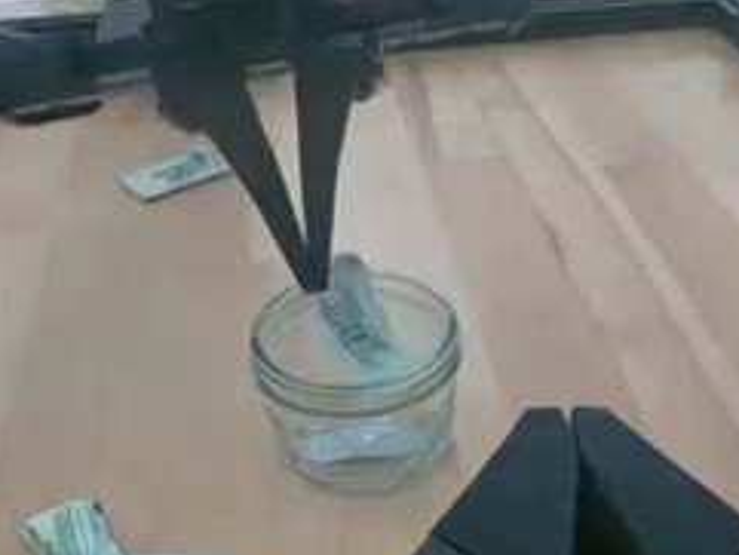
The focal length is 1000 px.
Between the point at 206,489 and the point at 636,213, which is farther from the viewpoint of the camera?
the point at 636,213

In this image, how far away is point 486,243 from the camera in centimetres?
48.2

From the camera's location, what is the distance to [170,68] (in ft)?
1.05

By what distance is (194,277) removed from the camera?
0.47 m

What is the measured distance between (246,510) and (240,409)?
0.181ft

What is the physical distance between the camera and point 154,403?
0.40 m

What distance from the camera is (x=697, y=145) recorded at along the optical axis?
558mm

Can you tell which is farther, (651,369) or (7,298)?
(7,298)

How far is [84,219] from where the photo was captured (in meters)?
0.53

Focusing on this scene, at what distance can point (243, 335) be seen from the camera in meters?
0.43

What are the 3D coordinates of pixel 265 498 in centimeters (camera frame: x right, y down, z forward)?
(-3.5, 7.7, 35.2)

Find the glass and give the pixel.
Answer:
(354, 400)

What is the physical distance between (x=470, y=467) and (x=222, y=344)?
5.06 inches

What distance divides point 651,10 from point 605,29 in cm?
3.6

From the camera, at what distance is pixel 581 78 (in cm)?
64.9

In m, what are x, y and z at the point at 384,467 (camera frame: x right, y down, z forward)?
(0.006, 0.065, 0.343)

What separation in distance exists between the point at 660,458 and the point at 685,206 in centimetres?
44.1

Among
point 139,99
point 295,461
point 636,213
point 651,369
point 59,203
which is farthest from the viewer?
point 139,99
